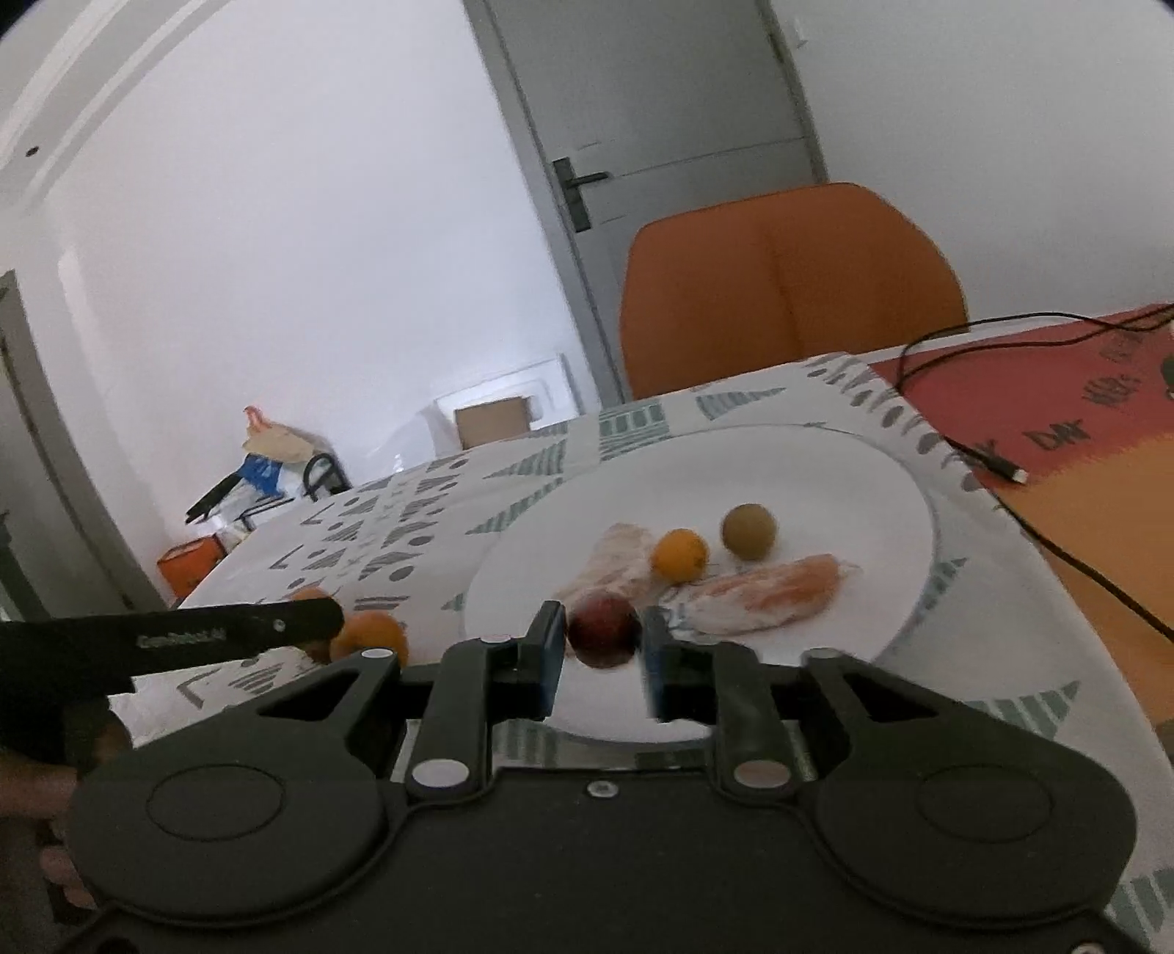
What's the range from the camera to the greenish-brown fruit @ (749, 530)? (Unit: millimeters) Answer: It's 237 mm away.
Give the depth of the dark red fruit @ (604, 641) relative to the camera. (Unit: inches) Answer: Somewhere near 4.6 in.
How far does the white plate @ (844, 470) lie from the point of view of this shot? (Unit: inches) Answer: Roughly 9.5 in.
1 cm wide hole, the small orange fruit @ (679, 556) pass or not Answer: no
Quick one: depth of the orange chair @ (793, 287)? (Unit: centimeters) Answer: Around 67.4 cm.
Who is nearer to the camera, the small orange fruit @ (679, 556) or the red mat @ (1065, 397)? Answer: Closer: the small orange fruit
